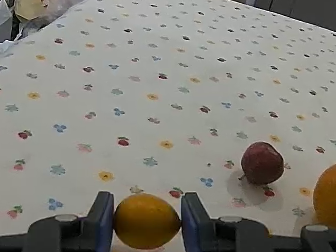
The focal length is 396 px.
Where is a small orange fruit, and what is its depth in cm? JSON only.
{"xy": [147, 221], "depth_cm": 13.3}
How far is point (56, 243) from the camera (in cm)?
8.8
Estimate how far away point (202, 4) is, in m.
0.48
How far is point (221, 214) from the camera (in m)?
0.20
